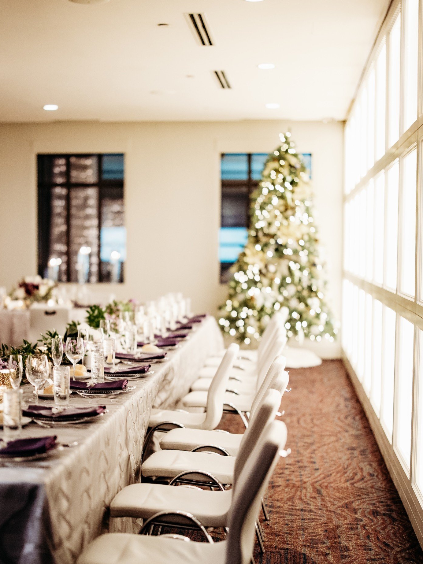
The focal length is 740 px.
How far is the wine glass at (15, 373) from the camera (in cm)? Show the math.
Edge pixels: (15, 355), (15, 389)
Actual span ≈ 14.4 cm
Span in pixels = 389 - 355 = 34 px
Distance from the camera = focal length × actual span / span in pixels = 740 × 14.4 / 34 = 313.4 cm
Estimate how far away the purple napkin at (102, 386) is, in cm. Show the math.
Edge pixels: (69, 386), (127, 385)
Actual span ≈ 26.7 cm
Span in pixels = √((127 - 69)² + (386 - 385)²) = 58 px
Distance from the camera = focal length × actual span / span in pixels = 740 × 26.7 / 58 = 340.7 cm
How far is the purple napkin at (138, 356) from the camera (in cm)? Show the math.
Edge pixels: (115, 357), (164, 357)
Actual span ≈ 30.2 cm
Span in pixels = 164 - 115 = 49 px
Distance from the camera = focal length × actual span / span in pixels = 740 × 30.2 / 49 = 456.1 cm
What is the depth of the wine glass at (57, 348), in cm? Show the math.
Edge pixels: (56, 335), (58, 366)
Actual span ≈ 13.9 cm
Span in pixels = √((58 - 56)² + (366 - 335)²) = 31 px
Distance from the camera = focal length × actual span / span in pixels = 740 × 13.9 / 31 = 331.8 cm
